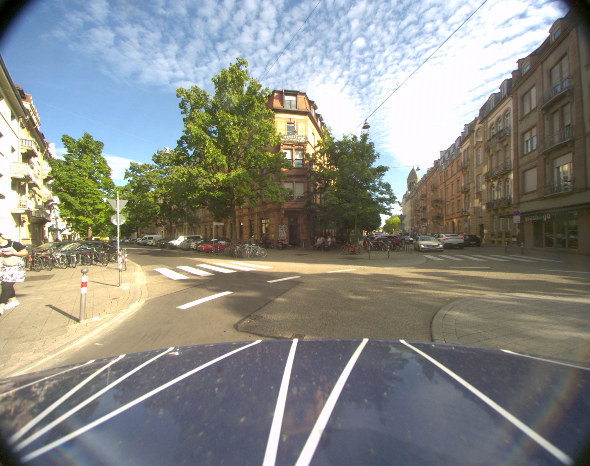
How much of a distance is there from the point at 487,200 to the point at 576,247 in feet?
43.9

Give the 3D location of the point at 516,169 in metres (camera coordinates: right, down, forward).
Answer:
(21.32, -6.38, 20.09)

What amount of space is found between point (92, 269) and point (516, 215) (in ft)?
95.1

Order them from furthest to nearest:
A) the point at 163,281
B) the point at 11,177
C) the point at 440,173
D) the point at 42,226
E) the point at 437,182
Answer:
1. the point at 437,182
2. the point at 440,173
3. the point at 42,226
4. the point at 11,177
5. the point at 163,281

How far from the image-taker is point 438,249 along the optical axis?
59.9 feet

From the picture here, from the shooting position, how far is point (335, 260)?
1275 centimetres

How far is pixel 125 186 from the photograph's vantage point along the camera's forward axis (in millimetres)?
60787

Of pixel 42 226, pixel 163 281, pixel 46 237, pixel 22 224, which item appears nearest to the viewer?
pixel 163 281

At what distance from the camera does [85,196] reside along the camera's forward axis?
20470 mm

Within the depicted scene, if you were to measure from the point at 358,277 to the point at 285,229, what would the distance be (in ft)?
53.1

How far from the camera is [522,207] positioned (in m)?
19.4

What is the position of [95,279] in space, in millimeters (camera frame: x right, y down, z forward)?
(-8370, 1825, 8656)

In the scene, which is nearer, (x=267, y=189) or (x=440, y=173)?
(x=267, y=189)

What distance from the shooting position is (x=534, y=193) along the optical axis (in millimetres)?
17988

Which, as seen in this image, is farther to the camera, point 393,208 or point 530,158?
point 530,158

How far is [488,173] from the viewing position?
25.1m

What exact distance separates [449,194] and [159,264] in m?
47.5

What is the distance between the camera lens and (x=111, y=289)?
6.93 meters

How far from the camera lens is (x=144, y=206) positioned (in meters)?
32.6

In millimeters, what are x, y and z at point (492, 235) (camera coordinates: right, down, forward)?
(23425, -4, 24757)

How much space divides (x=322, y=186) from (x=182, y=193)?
15.2 m

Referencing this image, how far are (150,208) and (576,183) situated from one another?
43881 millimetres
